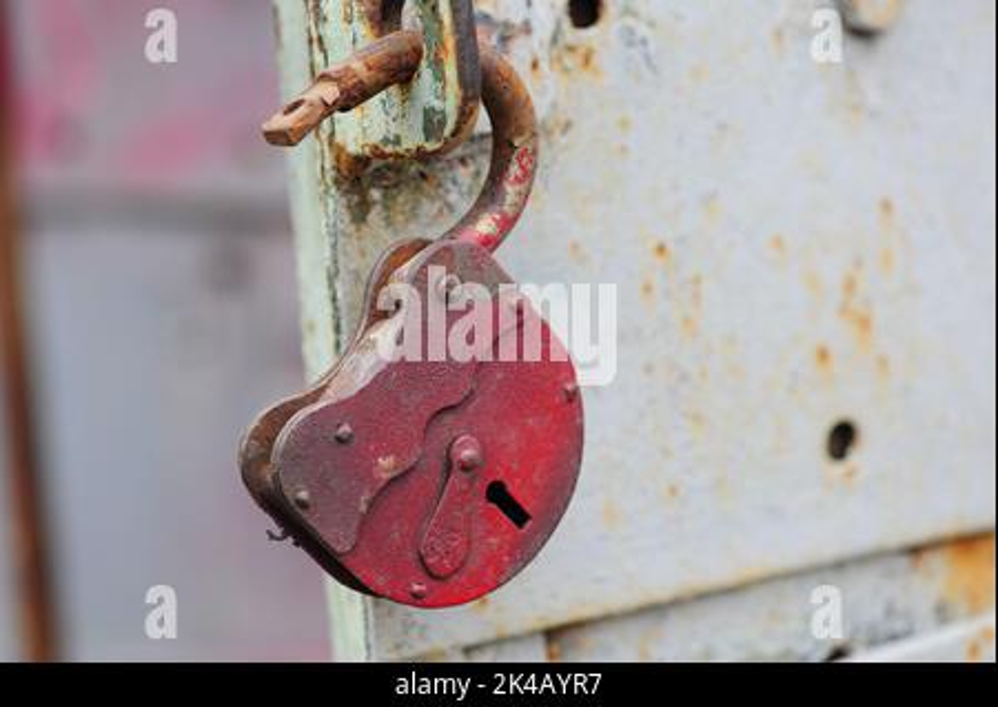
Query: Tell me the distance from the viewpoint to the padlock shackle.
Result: Approx. 525 mm.
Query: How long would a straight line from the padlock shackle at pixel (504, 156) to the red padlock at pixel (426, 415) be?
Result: Approx. 59 mm.
